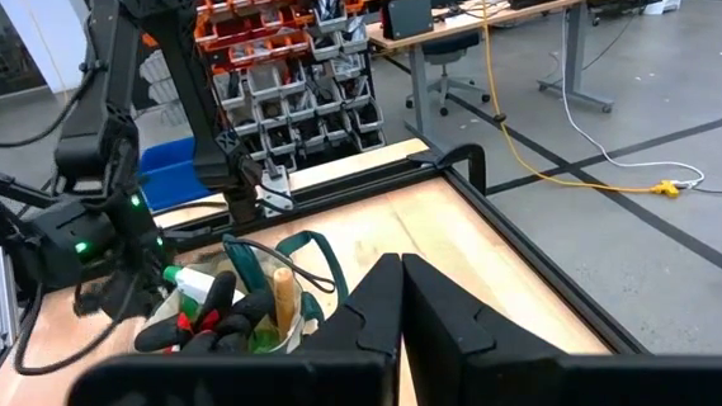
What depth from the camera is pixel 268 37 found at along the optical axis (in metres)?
2.147

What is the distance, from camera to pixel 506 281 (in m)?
0.528

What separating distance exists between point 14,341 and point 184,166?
1.767 m

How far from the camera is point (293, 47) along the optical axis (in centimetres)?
215.5

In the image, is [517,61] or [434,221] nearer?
[434,221]

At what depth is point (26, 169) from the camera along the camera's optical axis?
3.483 meters

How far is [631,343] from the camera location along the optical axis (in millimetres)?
407

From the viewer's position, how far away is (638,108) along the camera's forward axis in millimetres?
2723

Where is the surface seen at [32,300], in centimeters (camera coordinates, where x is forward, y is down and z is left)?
(67.5, 16.3, 55.1)

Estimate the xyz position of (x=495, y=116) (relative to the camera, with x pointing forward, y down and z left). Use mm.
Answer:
(2993, -636, -983)

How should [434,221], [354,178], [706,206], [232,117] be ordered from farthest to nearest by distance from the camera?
1. [232,117]
2. [706,206]
3. [354,178]
4. [434,221]

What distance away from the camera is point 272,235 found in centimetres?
71.5

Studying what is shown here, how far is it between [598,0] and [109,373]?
3184 mm

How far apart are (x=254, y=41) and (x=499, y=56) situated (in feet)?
9.686

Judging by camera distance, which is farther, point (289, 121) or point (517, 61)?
point (517, 61)

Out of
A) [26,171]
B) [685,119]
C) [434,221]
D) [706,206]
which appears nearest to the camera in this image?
[434,221]

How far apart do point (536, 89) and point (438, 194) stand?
3046 millimetres

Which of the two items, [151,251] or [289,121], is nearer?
[151,251]

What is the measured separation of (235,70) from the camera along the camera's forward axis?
85.57 inches

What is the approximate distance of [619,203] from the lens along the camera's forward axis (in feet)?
6.426

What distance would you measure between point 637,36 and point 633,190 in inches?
111.32

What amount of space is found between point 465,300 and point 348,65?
2.308 metres

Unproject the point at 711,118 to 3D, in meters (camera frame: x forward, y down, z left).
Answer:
(2.458, -0.509, -2.112)
